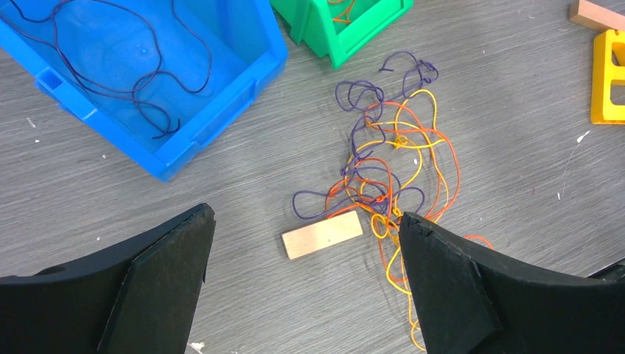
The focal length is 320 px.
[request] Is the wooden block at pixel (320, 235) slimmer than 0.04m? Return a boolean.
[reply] True
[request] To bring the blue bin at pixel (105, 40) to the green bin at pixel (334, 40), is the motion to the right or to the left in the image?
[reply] Right.
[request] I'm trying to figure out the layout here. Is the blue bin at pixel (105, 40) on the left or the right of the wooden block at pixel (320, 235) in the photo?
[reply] Left.
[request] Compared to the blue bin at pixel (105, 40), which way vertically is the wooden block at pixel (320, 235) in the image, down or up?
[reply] Down.
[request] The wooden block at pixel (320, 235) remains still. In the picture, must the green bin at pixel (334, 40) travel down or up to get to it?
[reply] Down.
